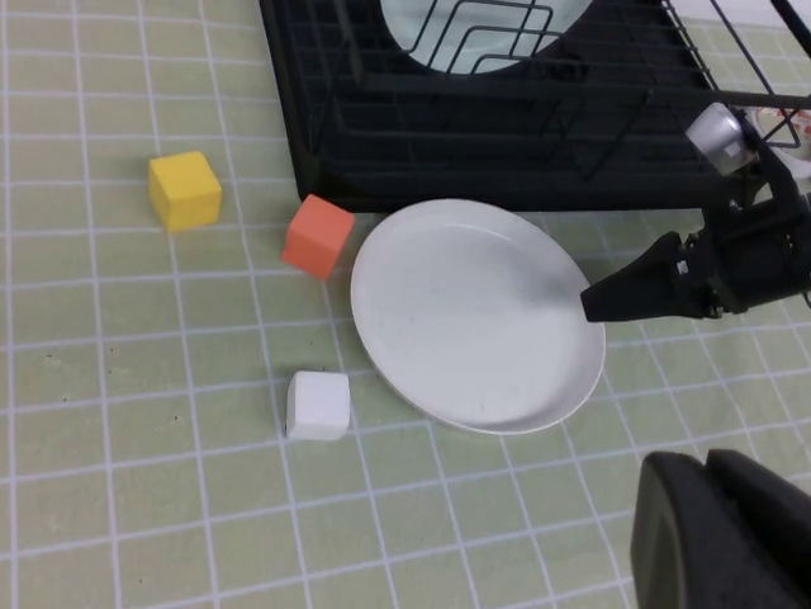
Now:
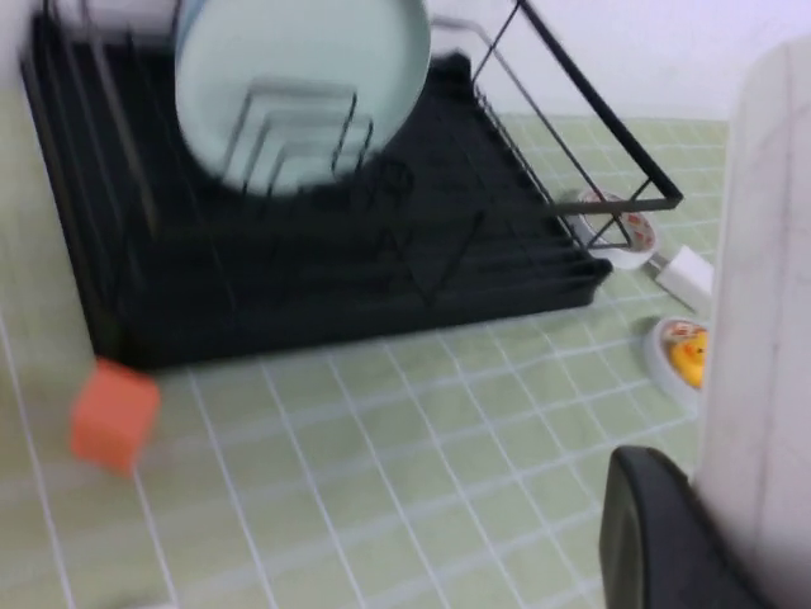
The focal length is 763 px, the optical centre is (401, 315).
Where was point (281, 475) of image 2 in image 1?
[440, 305]
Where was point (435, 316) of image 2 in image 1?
[592, 194]
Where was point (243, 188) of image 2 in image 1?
[428, 63]
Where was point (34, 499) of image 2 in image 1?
[249, 290]
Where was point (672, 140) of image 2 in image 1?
out of view
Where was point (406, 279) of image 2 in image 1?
[568, 157]
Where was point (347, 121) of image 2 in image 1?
[531, 5]
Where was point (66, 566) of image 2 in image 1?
[270, 342]
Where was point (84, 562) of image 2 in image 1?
[283, 341]
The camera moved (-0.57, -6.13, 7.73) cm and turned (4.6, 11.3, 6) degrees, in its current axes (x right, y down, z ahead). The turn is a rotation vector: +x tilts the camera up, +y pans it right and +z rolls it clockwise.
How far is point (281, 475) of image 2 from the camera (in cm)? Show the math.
Same point in image 1: (440, 305)
Lens distortion: small
Without the rotation = (440, 305) rotated by (-4.6, -11.3, -6) degrees = (291, 371)
Disparity in y = 371 - 475 = -104 px
Pixels from centre = 371 - 315 = 56 px
Depth = (focal length * move down - pixels from centre * move ahead) / disparity = (763 * (-6.13) - 56 * 7.73) / (-104) = (-4677.19 - 432.88) / (-104) = -5110.07 / (-104) = 49.1 cm
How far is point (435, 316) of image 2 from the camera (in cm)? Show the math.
Same point in image 1: (592, 194)
Lens distortion: small
Without the rotation = (592, 194) rotated by (-4.6, -11.3, -6) degrees = (427, 248)
Disparity in y = 248 - 316 = -68 px
Pixels from centre = 248 - 315 = -67 px
Depth = (focal length * move down - pixels from centre * move ahead) / disparity = (763 * (-6.13) - (-67) * 7.73) / (-68) = (-4677.19 - (-517.91)) / (-68) = -4159.28 / (-68) = 61.2 cm
